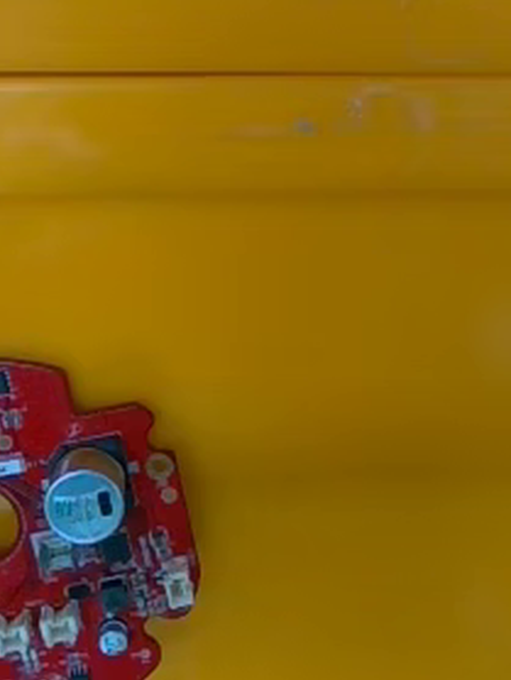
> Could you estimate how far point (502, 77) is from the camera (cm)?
About 12.6 cm from the camera.
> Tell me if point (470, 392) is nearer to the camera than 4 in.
no
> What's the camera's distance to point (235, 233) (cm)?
It's 19.6 cm away.
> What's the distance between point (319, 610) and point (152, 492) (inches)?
Somewhere around 2.2 in.
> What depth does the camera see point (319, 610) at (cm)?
That's 23.5 cm.
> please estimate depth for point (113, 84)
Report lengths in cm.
Somewhere near 11.9 cm.
